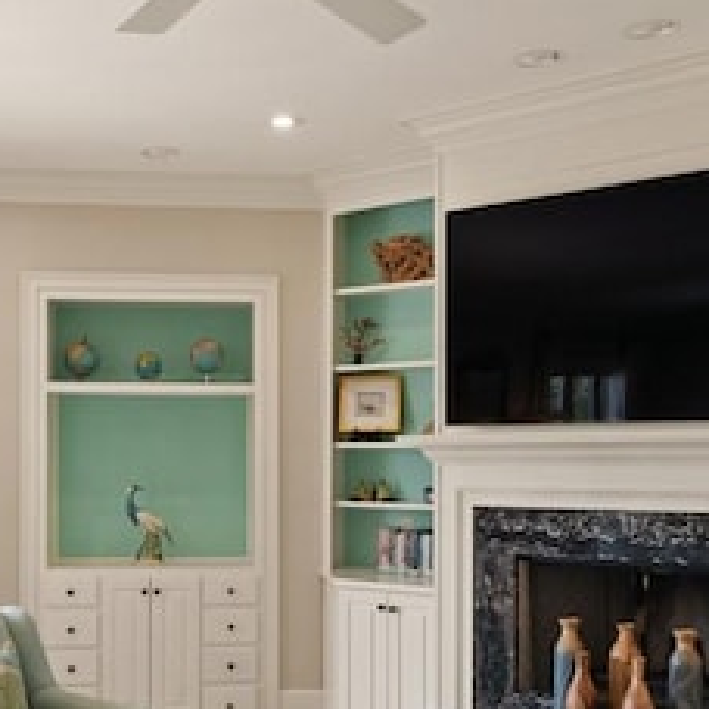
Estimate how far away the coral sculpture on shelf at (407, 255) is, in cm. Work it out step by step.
Edge pixels: (372, 257), (435, 257)
Actual size: about 31.0 cm
Apparent size = 435 - 372 = 63 px
Focal length: about 1090 px
Depth = focal length * actual size / apparent size = 1090 * 31.0 / 63 = 536.3 cm
